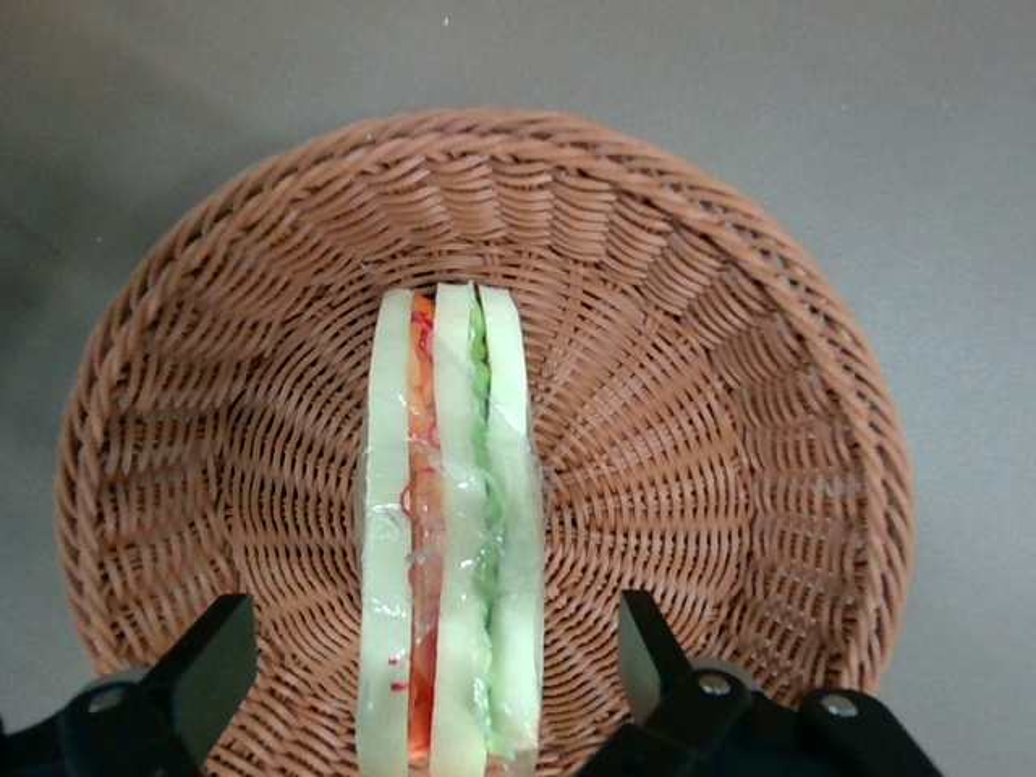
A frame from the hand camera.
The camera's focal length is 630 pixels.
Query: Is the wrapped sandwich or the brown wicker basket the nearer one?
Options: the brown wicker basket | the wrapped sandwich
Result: the wrapped sandwich
